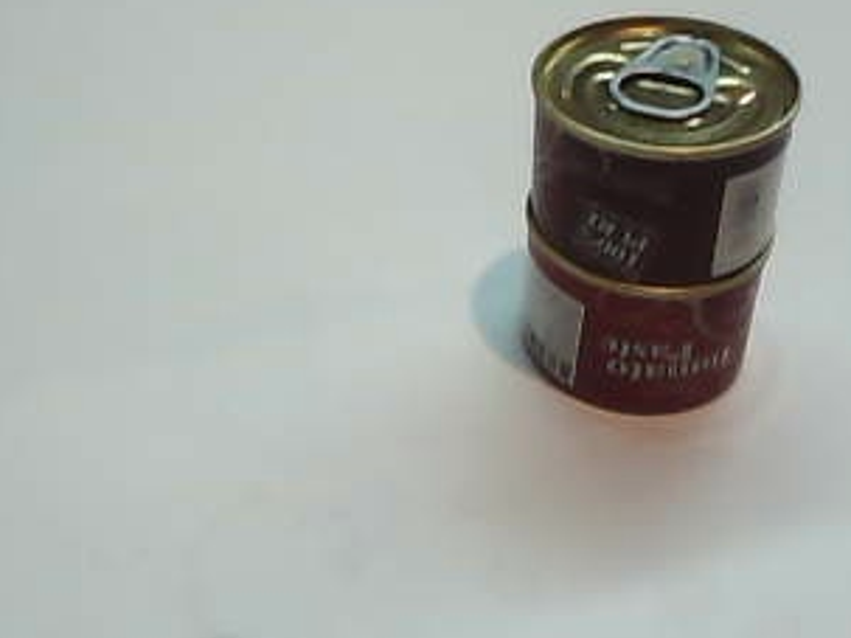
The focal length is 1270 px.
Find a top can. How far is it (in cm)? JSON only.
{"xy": [661, 88], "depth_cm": 26.2}
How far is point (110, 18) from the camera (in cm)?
43.7
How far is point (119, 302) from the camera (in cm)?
31.8
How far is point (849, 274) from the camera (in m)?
0.32
